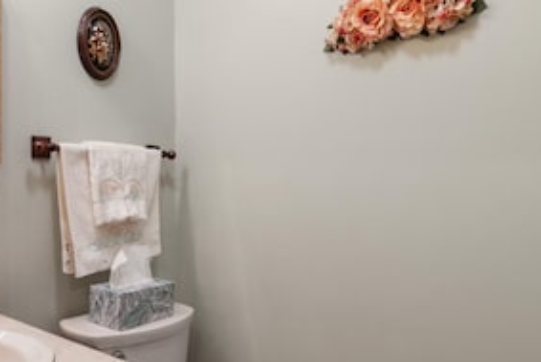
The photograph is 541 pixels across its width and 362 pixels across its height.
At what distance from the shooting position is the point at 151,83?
5.42 ft

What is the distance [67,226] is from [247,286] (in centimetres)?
63

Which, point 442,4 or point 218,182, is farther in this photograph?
point 218,182

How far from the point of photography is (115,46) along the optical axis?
1468 mm

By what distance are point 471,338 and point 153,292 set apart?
0.79 m

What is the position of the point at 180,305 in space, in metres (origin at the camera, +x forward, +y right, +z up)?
(1.57, -0.31, -0.40)

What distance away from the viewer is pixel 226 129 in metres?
1.66

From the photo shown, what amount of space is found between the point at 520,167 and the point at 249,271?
77cm

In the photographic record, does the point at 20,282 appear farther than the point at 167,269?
No

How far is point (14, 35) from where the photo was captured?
1.17 meters

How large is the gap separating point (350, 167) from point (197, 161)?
53cm

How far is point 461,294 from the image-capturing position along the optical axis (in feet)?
4.44

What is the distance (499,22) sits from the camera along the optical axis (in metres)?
1.30

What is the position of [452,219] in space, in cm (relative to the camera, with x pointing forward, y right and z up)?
(136, 41, -9)

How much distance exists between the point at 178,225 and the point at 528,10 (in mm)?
1147

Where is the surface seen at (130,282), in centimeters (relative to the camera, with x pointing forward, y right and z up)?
(138, -42, -30)

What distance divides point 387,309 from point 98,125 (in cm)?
96

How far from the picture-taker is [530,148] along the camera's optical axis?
1281 millimetres

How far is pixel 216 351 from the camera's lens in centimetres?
168

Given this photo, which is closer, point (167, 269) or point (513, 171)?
point (513, 171)

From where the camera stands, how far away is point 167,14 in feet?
5.66
